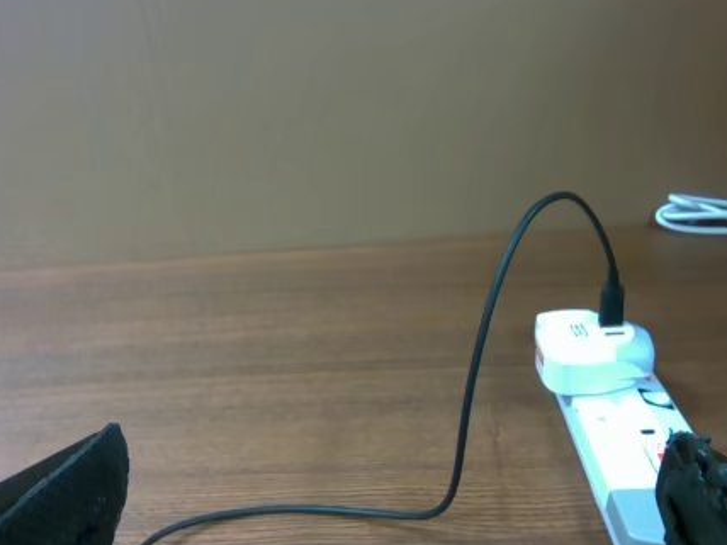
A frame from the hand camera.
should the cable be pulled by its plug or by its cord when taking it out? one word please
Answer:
plug
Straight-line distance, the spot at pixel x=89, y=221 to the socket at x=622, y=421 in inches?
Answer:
22.9 in
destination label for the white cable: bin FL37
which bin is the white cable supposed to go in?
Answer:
the white cable should go in bin FL37.
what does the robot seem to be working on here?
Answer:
plugging in or unplugging a cable
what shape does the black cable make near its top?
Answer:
a curved arch
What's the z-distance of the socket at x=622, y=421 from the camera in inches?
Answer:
12.3 in
